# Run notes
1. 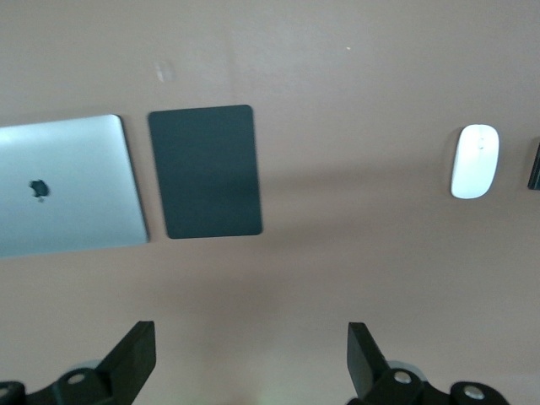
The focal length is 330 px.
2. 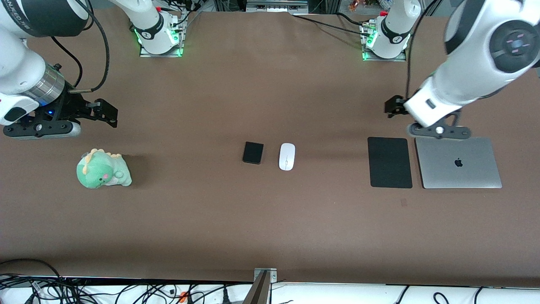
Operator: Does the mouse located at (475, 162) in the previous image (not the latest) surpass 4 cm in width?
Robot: yes
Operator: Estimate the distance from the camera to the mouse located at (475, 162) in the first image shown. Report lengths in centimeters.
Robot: 48.3 cm
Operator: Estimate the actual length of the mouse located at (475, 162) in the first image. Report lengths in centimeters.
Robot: 11.3 cm
